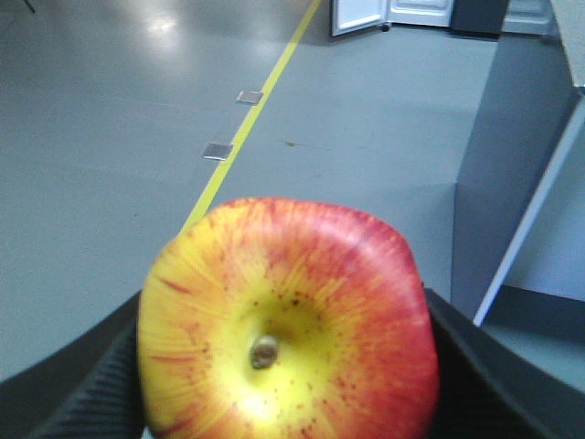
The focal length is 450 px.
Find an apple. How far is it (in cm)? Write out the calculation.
Location: (302, 275)
Edge pixels: (139, 318), (429, 318)
Span in pixels = 429 − 139 = 290 px
Physical span ≈ 6.3 cm
Depth = focal length × physical span / span in pixels = 450 × 6.3 / 290 = 9.8 cm
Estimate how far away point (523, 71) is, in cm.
100.2
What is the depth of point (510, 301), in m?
1.435
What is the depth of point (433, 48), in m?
2.561
